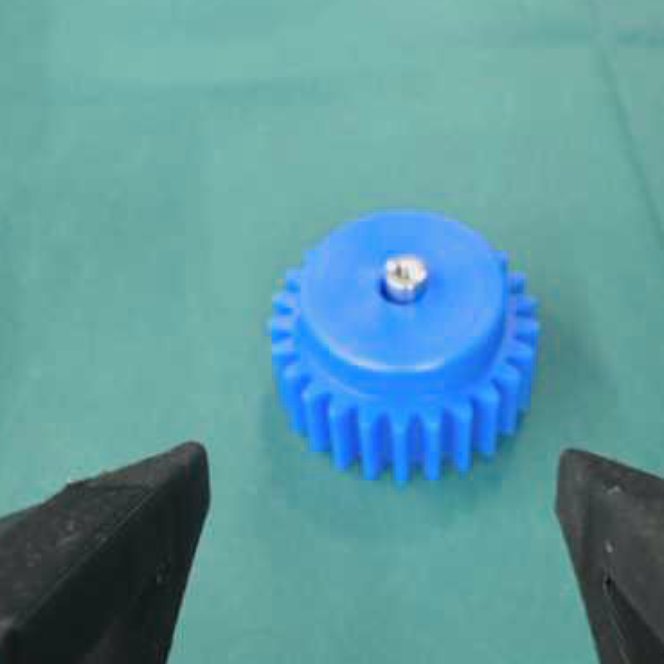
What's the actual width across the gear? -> 0.077m.
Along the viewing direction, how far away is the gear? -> 0.319m.
